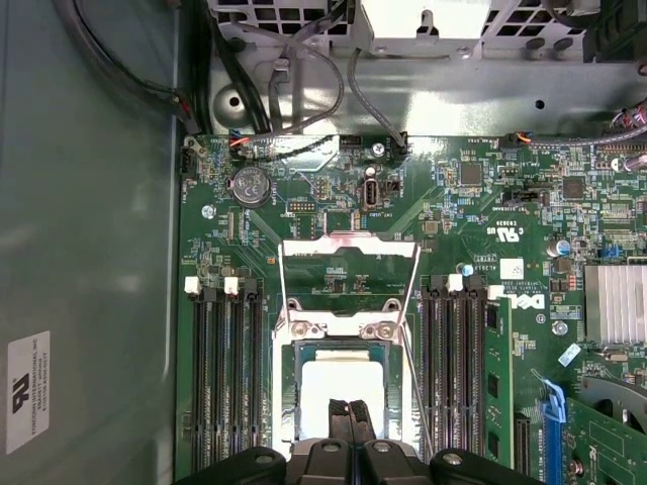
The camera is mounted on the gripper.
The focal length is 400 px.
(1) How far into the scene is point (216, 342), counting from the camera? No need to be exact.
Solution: 22 centimetres.
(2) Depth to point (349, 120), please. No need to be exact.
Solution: 24 centimetres.
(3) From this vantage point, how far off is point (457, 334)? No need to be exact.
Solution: 22 centimetres.
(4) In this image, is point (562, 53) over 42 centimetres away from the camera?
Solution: No.
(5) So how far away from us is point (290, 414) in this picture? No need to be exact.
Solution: 22 centimetres.
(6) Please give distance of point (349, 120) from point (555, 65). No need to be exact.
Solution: 13 centimetres.
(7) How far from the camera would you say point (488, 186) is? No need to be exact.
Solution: 22 centimetres.
